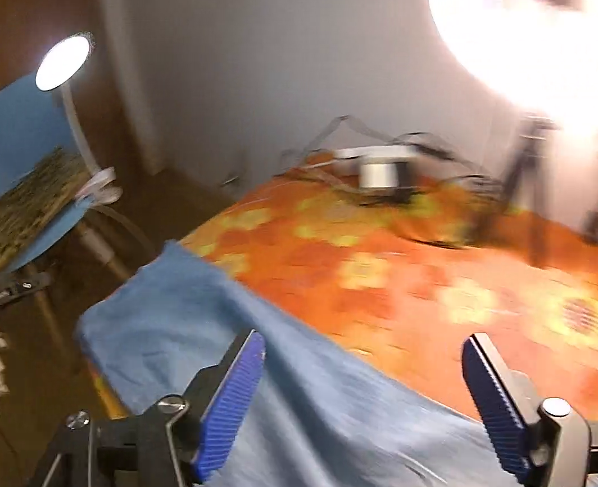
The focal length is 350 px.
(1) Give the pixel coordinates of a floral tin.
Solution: There isn't a floral tin in this view.
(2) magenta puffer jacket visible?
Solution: no
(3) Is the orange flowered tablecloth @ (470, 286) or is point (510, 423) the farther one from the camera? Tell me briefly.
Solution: The orange flowered tablecloth @ (470, 286) is more distant.
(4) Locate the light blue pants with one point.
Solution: (335, 443)
